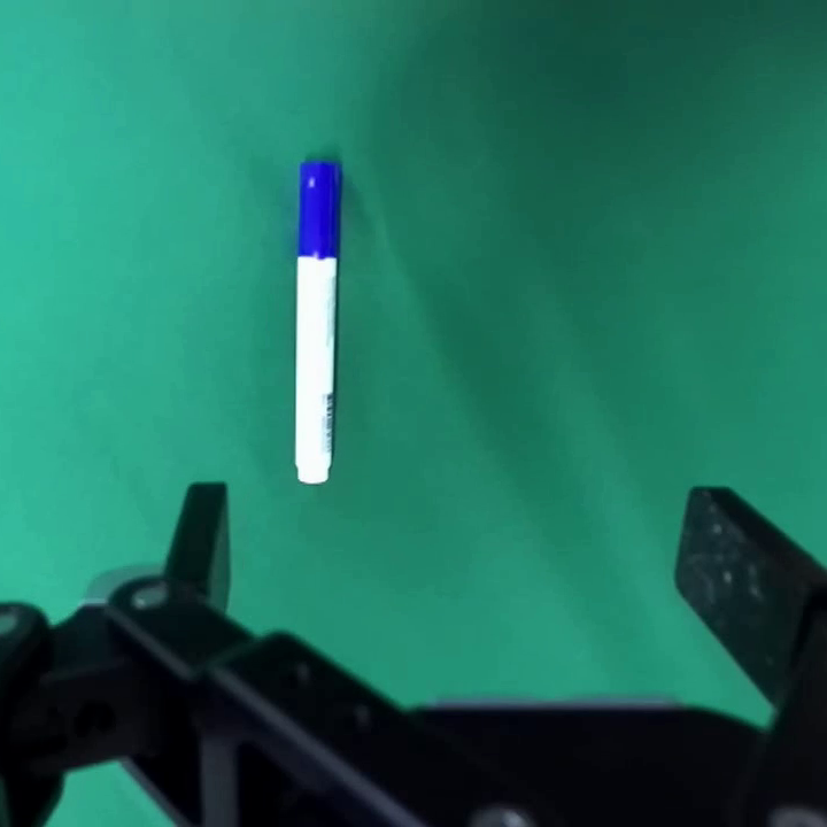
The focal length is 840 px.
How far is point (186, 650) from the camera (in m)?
0.103
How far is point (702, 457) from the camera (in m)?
0.371
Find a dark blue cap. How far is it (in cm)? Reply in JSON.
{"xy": [321, 174], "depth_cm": 33.1}
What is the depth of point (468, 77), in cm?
33.8
